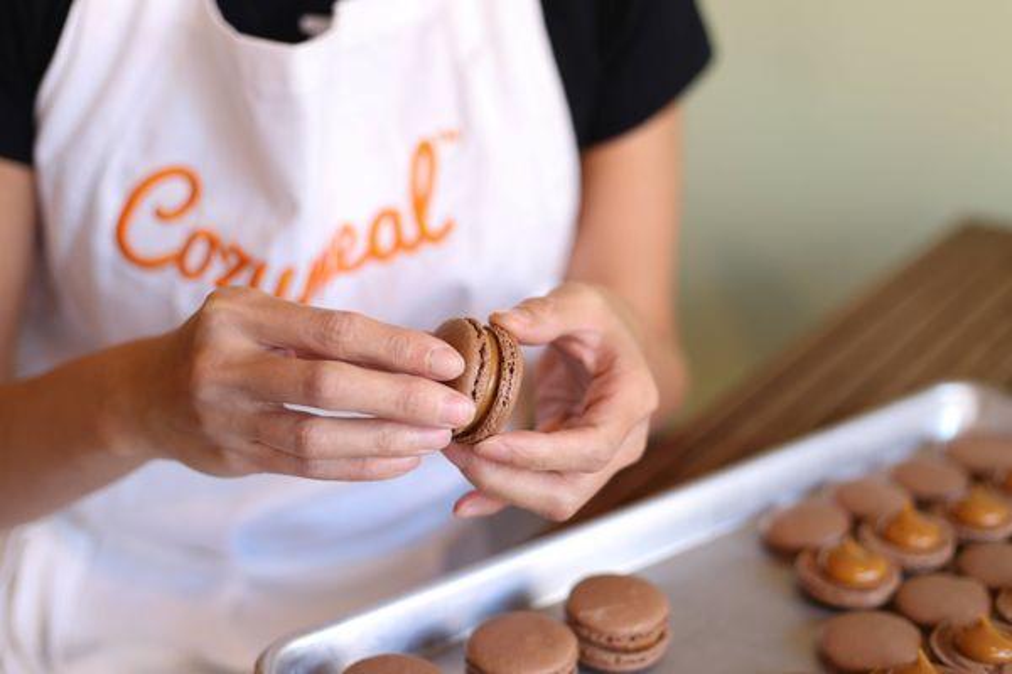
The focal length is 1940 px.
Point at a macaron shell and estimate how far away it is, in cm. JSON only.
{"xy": [501, 390], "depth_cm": 71.7}
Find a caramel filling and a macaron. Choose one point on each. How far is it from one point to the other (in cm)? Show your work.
Caramel filling: at (854, 565), depth ≈ 80.9 cm
Macaron: at (484, 374), depth ≈ 71.1 cm
Gap in the image plane ≈ 17.3 cm
Depth gap = 80.9 - 71.1 = 9.8 cm
Distance = √(gap in the image plane² + depth gap²) = √(17.3² + 9.8²) = 19.9 cm
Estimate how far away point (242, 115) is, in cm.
83.6
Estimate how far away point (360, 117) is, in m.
0.854
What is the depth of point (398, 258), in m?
0.870
